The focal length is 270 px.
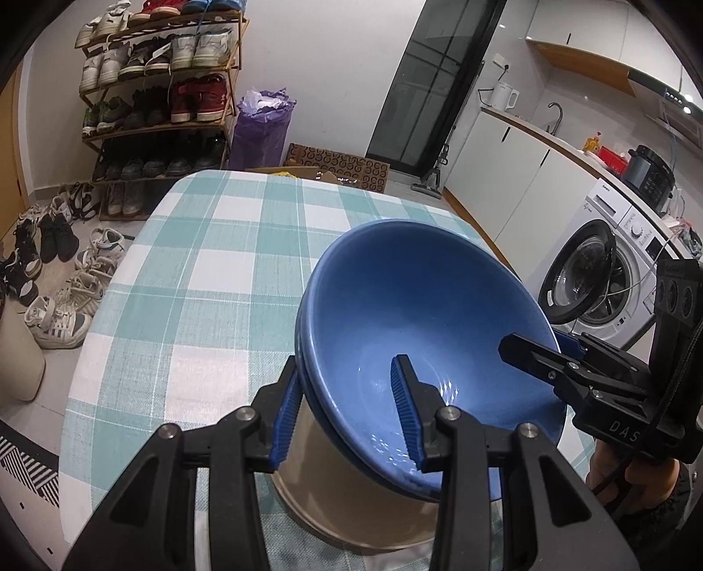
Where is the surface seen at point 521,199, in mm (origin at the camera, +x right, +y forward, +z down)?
(1033, 1305, -550)

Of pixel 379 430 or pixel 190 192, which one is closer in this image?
pixel 379 430

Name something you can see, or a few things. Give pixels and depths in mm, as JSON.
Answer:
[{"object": "glossy round blue ceramic bowls", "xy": [421, 325], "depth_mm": 198}]

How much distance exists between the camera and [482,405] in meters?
0.162

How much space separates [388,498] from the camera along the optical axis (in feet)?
0.529

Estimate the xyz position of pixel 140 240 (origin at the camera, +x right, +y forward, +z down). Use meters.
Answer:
(-0.289, 0.287, -0.070)

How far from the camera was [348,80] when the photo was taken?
889mm

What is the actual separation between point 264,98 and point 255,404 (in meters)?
0.973

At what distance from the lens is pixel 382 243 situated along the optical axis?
0.566ft

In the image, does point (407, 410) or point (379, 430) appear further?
point (379, 430)

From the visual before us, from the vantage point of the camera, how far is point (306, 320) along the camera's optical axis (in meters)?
0.102

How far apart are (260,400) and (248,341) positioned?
7.06 inches

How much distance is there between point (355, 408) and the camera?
0.138 metres

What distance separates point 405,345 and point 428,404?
10.7 centimetres

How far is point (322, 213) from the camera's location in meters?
0.456

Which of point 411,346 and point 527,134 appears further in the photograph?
point 527,134

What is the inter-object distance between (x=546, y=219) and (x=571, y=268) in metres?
0.372

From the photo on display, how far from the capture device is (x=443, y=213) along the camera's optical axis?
63.1 cm
